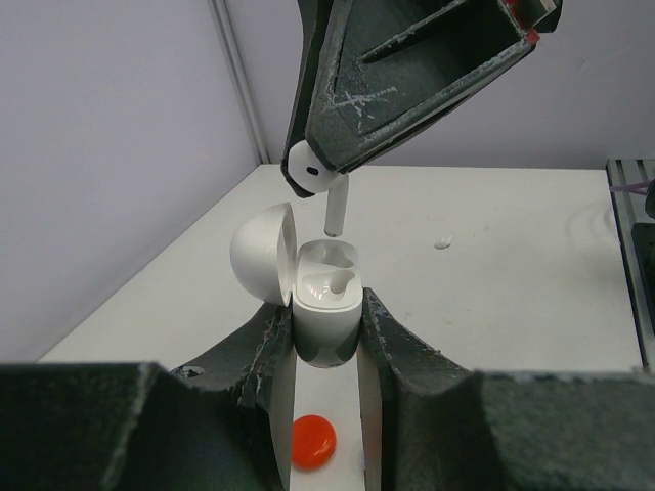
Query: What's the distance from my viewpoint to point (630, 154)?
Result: 688 mm
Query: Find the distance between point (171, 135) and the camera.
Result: 745 mm
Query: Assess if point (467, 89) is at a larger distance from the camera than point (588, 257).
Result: nope
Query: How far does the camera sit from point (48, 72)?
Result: 547 mm
